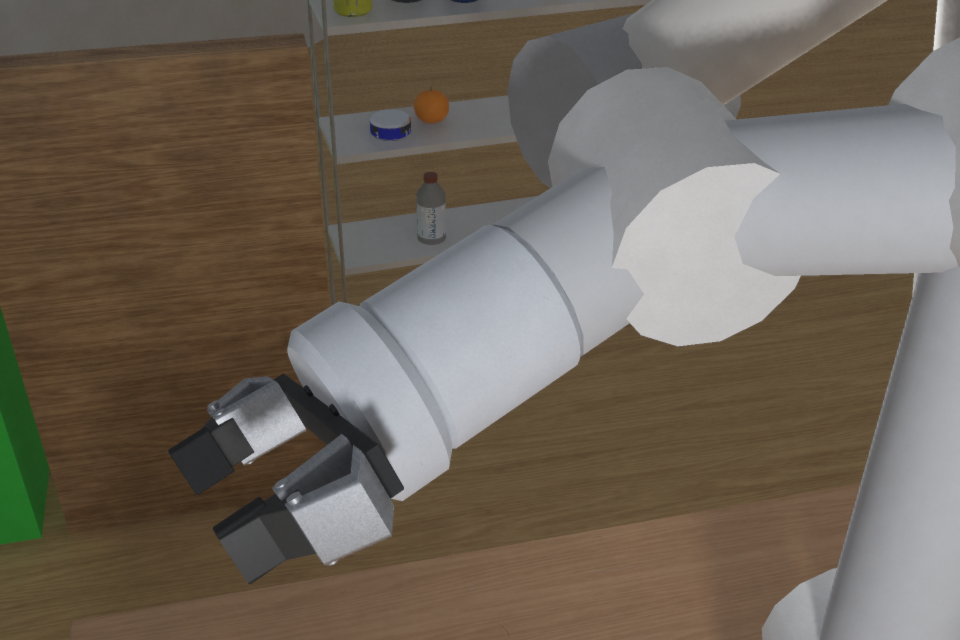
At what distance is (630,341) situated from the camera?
8.534ft

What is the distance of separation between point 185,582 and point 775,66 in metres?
1.73

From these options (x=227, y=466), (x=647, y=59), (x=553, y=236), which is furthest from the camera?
(x=647, y=59)

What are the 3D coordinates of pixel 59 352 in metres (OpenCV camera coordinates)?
(-0.715, 0.055, 1.841)

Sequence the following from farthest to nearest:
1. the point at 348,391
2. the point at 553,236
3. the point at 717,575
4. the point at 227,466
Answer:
the point at 717,575, the point at 227,466, the point at 553,236, the point at 348,391

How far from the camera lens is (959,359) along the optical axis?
386 mm

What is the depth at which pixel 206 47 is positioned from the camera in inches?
63.89

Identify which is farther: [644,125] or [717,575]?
[717,575]

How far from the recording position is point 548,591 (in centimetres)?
81.8

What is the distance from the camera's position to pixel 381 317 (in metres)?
0.38

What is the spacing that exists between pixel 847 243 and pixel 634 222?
74 mm

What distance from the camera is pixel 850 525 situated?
48.2 cm

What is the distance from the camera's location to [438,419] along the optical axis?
1.202 ft

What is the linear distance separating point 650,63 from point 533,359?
8.51 inches

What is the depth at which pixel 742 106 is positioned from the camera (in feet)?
12.09

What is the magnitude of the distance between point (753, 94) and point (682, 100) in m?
3.53

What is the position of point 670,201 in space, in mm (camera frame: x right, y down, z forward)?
(67, -41, 378)

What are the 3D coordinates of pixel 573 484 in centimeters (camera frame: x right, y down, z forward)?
(19.0, 33.5, 220.7)

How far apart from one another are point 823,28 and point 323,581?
539mm

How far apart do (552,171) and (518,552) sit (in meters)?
0.47

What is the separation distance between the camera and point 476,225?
8.130 ft

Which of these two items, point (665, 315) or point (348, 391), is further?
point (665, 315)
